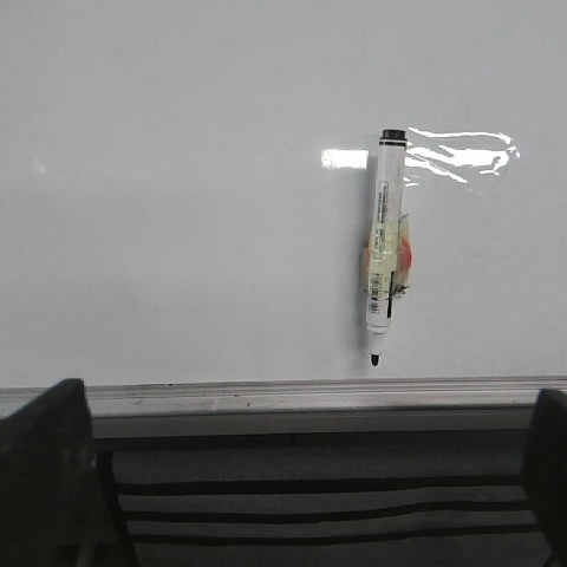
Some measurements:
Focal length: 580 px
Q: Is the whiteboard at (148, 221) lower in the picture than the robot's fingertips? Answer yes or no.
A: No.
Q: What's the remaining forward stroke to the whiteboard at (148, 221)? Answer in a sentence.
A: The forward distance from the fingertips along the approach axis to the whiteboard at (148, 221) is 0.232 metres.
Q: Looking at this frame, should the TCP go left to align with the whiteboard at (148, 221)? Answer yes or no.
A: yes
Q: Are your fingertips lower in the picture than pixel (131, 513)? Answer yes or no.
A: No.
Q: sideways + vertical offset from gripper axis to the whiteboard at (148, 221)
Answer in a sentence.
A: In the end effector's frame, pointing the fingers straight at the whiteboard at (148, 221) calls for a shift of 0.093 metres left and 0.027 metres down.
